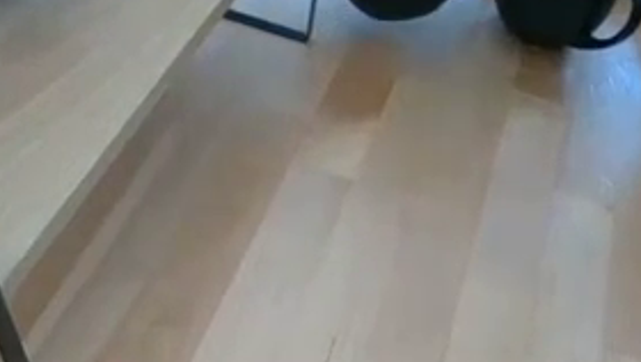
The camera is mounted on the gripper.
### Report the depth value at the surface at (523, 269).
Seen from the camera, the surface at (523, 269) lies at a depth of 0.499 m.

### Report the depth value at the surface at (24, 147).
Seen from the camera, the surface at (24, 147) lies at a depth of 0.318 m.

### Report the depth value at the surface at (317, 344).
Seen from the camera, the surface at (317, 344) lies at a depth of 0.438 m.

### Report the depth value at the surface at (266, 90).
Seen from the camera, the surface at (266, 90) lies at a depth of 0.589 m.

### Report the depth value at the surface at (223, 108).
Seen from the camera, the surface at (223, 108) lies at a depth of 0.569 m.

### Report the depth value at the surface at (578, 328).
Seen from the camera, the surface at (578, 328) lies at a depth of 0.471 m.

